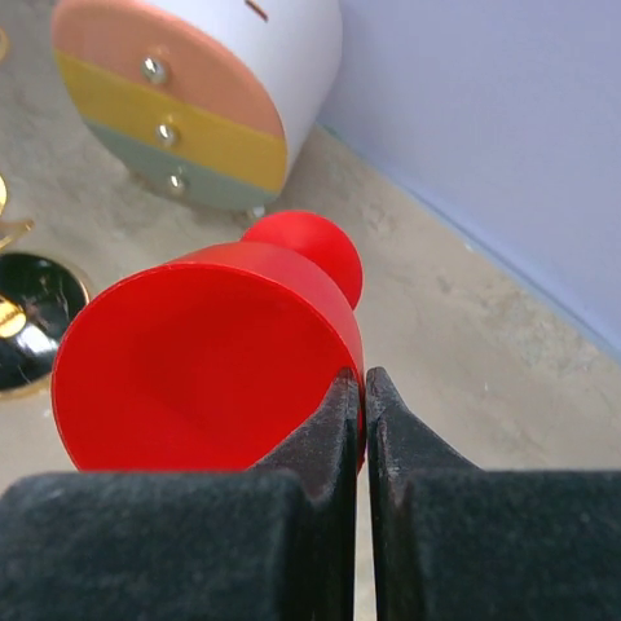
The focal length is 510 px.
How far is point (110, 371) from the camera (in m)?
0.146
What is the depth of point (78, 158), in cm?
60.6
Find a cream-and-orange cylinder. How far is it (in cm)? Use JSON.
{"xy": [203, 93], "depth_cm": 43.3}
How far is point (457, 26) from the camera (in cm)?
49.3
